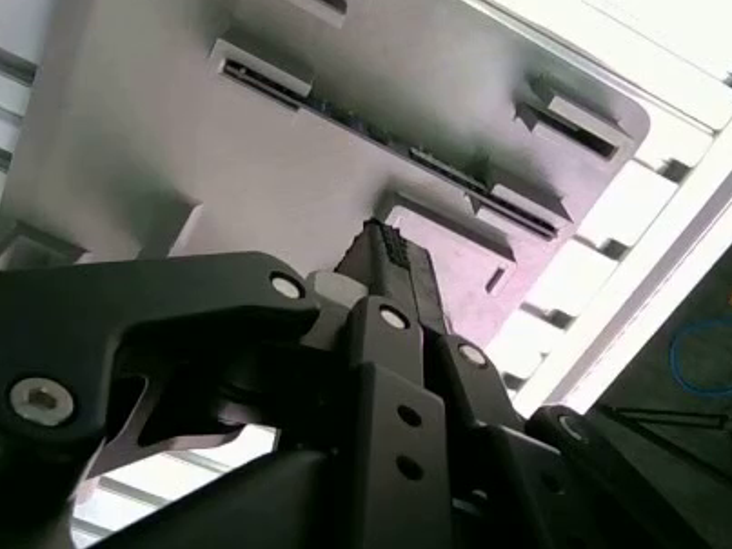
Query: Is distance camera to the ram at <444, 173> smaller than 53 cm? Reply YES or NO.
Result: YES
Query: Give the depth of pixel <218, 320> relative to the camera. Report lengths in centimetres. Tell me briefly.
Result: Pixel <218, 320> sits about 10.4 cm away.
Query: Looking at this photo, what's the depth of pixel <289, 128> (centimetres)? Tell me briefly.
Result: Somewhere near 28.0 cm.
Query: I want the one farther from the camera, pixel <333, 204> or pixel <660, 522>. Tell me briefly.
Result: Pixel <333, 204> sits farther back.
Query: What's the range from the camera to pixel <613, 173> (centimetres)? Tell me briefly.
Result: It's roughly 29.1 cm from the lens.
